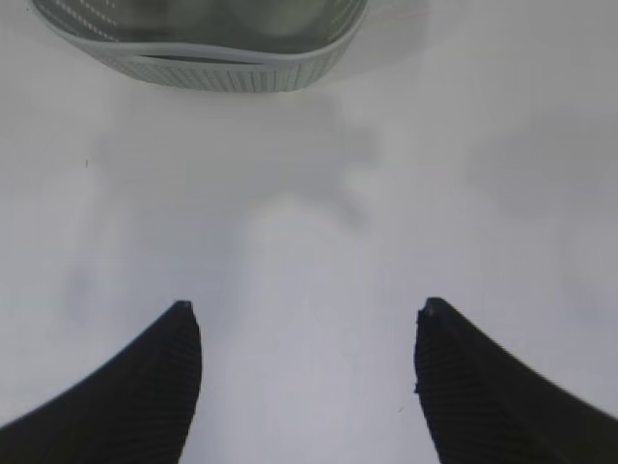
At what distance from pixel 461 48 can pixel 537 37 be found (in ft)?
0.161

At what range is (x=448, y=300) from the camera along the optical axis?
11.37 inches

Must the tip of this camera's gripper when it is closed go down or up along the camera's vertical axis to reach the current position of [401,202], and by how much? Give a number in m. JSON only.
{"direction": "up", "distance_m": 0.033}

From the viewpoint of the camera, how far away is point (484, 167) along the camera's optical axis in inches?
11.56

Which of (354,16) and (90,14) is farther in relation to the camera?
(90,14)

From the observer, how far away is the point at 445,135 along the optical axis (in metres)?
0.294

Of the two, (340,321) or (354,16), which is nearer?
(354,16)

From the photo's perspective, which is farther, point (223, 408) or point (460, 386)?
point (223, 408)

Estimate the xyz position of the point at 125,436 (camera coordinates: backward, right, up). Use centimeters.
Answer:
(-7.3, -2.8, -3.4)

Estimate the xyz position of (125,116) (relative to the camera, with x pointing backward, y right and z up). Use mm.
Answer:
(-284, -111, 58)

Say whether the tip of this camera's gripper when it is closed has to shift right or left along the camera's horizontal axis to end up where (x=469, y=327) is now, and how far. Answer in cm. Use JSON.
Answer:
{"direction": "right", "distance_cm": 3.5}

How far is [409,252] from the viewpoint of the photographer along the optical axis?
0.289 meters

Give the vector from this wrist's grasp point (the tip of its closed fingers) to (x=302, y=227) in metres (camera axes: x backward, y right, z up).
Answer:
(-0.166, -0.004, 0.017)

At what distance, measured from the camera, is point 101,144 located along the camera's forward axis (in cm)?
28.2

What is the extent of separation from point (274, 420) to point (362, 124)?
0.185 m

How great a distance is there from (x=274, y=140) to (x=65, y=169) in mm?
124

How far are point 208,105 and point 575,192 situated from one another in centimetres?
23.2

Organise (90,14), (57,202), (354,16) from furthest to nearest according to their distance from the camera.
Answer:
(57,202)
(90,14)
(354,16)

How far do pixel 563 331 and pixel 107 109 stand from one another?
12.01 inches

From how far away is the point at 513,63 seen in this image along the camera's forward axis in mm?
298

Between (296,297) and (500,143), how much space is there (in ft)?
0.516

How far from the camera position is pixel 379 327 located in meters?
0.286

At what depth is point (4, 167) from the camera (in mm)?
278

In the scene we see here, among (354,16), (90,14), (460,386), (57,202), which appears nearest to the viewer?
(460,386)

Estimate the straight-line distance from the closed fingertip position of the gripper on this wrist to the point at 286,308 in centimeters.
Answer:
16.6

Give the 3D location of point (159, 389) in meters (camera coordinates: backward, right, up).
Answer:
(-0.089, -0.028, -0.033)

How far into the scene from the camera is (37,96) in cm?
28.2
